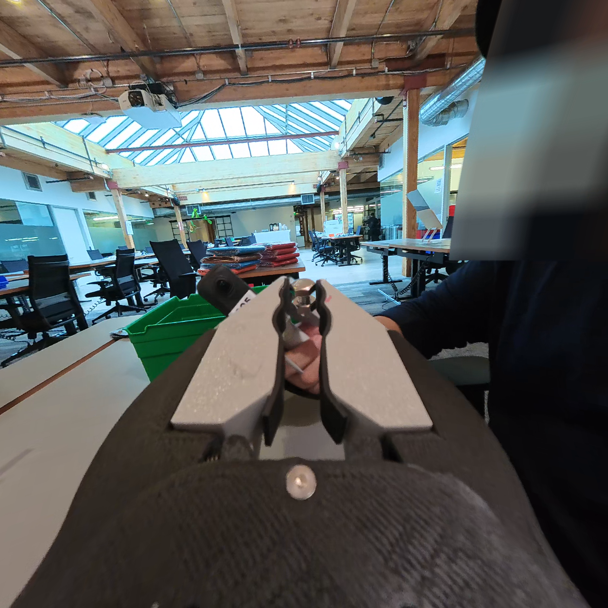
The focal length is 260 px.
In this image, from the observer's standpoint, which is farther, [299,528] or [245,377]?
[245,377]

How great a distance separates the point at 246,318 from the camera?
10.0 centimetres

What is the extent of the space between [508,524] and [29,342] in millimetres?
4411

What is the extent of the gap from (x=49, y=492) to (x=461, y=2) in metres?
4.57

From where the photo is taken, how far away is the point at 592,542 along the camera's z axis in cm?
20.6

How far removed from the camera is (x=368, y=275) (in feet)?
16.26

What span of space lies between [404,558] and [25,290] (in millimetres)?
3255

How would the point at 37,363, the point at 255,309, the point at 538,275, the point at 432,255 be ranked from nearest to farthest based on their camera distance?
1. the point at 255,309
2. the point at 538,275
3. the point at 37,363
4. the point at 432,255

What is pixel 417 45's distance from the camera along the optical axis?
339.0 cm

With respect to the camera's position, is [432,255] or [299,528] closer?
[299,528]

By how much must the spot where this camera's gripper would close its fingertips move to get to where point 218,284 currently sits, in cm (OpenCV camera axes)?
(-9.8, -0.8, 14.2)

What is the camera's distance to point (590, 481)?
219 mm

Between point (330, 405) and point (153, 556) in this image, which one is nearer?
point (153, 556)

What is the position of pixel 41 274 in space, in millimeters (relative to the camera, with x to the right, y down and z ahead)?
(-2341, -264, 2276)

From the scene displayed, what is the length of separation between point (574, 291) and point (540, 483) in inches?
7.51

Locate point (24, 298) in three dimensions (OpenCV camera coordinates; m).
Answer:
(-2.725, -0.051, 2.490)

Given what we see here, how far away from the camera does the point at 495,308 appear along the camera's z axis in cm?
33.9

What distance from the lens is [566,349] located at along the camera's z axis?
0.813ft

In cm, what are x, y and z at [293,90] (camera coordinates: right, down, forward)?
(-14.7, -304.8, 364.6)

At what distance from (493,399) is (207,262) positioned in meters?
1.84

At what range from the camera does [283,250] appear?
204.0cm

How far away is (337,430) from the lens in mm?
74

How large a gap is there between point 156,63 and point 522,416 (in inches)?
197.56

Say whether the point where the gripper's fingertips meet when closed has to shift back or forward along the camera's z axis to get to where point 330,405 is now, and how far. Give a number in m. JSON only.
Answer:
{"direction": "back", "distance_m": 0.081}

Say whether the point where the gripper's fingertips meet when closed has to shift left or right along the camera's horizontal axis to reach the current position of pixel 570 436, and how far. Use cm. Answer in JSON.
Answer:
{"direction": "right", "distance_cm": 25.0}

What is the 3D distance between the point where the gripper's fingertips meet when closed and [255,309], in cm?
5.4

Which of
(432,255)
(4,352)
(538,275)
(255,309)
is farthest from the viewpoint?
(4,352)
